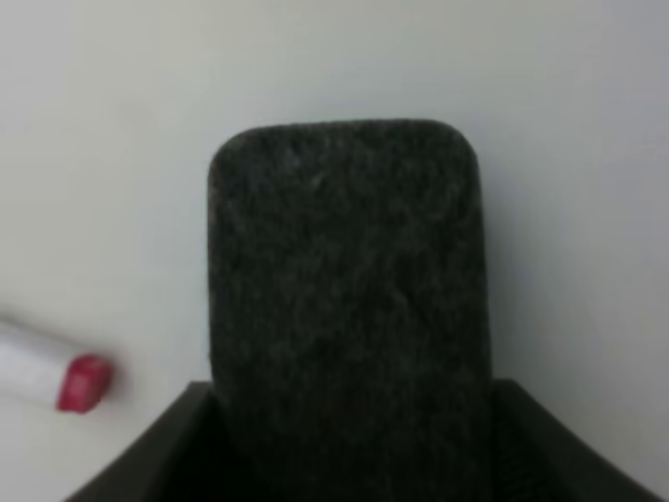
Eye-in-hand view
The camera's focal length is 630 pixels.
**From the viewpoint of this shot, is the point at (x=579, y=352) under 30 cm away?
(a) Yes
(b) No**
a

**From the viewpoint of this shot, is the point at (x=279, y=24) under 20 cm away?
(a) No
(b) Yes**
b

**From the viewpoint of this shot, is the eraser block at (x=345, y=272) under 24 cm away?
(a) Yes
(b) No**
a

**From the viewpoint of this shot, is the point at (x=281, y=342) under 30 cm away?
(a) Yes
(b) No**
a

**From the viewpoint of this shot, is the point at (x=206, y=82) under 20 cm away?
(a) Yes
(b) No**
a

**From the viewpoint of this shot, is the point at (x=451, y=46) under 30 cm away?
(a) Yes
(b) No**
a

